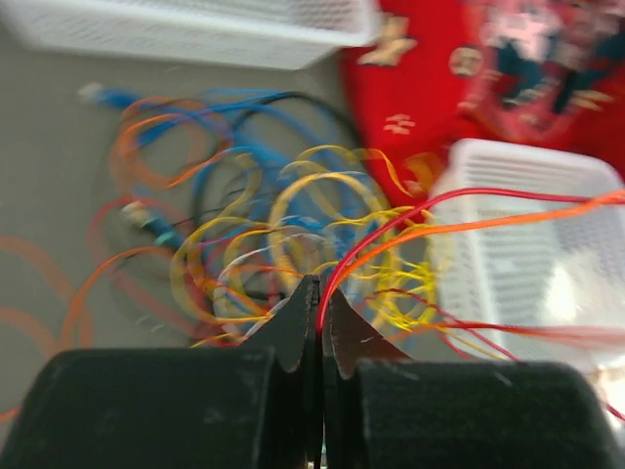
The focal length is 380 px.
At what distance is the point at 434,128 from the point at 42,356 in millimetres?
455

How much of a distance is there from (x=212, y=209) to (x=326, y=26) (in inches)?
9.75

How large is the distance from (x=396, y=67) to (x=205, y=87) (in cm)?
21.3

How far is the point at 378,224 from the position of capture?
0.454 metres

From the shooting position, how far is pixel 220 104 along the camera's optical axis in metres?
0.402

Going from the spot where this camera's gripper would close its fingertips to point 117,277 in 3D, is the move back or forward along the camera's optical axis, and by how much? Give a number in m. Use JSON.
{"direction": "forward", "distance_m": 0.168}

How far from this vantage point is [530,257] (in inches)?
22.91

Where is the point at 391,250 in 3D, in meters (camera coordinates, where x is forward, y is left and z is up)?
(0.453, -0.087, -0.018)

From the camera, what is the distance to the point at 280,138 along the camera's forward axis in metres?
0.429

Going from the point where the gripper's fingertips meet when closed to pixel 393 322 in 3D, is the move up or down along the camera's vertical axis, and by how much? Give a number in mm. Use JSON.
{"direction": "down", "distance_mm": 81}

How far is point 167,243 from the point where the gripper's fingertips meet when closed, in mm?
234

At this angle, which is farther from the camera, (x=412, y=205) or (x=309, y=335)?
(x=412, y=205)

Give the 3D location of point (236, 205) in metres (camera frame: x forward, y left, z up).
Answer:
(0.381, 0.080, 0.029)

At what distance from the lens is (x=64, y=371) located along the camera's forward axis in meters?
0.033

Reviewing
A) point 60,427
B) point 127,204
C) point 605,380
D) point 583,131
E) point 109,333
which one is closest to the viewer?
point 60,427

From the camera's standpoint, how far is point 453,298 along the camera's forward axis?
438mm

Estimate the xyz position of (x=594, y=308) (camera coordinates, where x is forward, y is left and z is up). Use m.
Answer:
(0.577, -0.424, -0.112)

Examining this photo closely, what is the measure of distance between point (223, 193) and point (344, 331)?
312 millimetres

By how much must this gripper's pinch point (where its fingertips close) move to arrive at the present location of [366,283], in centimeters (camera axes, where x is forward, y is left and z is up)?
(28.1, -5.4, -3.6)

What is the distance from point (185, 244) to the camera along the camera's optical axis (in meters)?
0.346

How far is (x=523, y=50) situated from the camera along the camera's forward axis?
45.8cm

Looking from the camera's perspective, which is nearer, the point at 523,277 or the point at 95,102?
the point at 95,102

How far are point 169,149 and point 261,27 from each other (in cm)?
14.0

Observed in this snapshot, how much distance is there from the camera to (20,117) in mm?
312

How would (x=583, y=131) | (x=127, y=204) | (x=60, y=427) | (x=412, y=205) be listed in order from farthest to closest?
(x=583, y=131) > (x=412, y=205) > (x=127, y=204) > (x=60, y=427)

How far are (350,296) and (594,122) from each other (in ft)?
1.522

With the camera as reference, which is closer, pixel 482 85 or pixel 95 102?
pixel 95 102
